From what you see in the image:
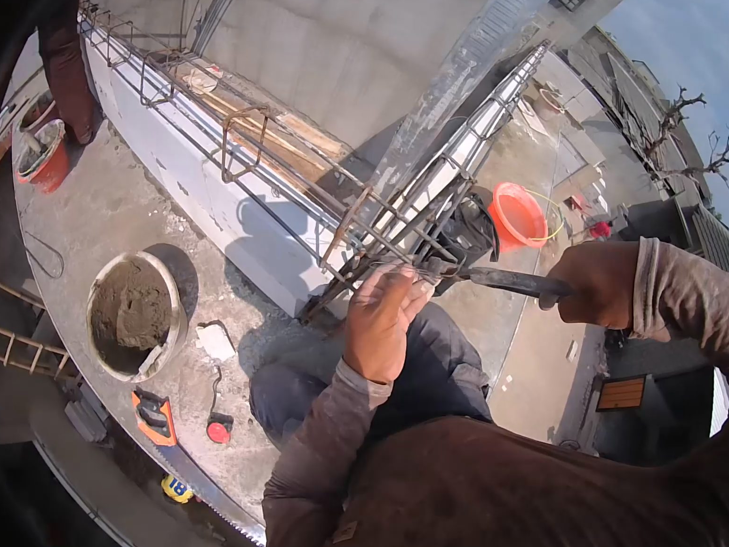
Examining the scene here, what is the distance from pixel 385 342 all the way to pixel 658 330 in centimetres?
25.5

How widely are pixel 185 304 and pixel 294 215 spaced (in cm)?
50.4

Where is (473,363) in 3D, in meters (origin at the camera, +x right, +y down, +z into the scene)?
(0.226, 0.191, 0.559)

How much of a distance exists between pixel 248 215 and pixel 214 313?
1.382ft

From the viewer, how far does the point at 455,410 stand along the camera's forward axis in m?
0.508

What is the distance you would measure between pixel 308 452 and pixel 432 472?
0.472ft

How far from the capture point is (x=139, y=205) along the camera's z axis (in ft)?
2.245

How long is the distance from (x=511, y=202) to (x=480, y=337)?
1.874 feet

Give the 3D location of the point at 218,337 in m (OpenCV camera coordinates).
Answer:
(-0.384, 0.164, 0.674)

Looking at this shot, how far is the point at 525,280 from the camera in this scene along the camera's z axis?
0.230 metres

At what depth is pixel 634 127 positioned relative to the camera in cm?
540.7

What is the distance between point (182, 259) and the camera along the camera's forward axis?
72.6cm

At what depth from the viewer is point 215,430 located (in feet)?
1.923

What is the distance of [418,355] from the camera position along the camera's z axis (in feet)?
1.995

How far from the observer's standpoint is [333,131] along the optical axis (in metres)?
4.391

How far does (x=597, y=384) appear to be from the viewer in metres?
4.885

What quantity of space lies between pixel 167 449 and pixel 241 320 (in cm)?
44.0

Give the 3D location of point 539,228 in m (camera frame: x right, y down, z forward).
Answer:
(0.728, -0.191, 1.045)
